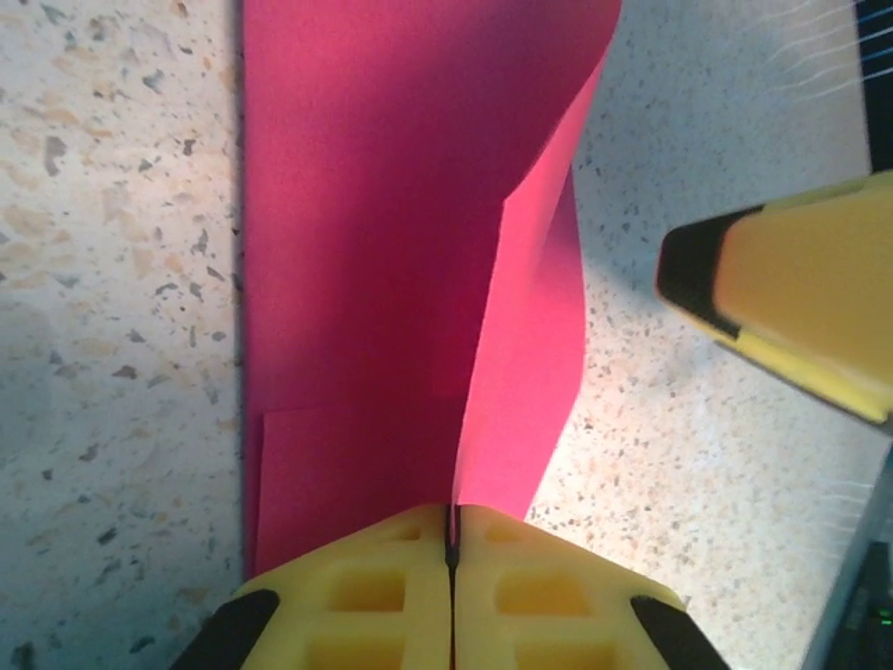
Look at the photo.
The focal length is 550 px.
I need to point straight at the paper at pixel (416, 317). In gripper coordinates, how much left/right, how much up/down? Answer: left: 0.8 cm and up: 2.8 cm
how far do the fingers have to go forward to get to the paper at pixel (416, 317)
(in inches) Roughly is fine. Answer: 1 inch
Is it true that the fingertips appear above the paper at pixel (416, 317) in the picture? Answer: no
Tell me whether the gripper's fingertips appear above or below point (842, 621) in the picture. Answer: above
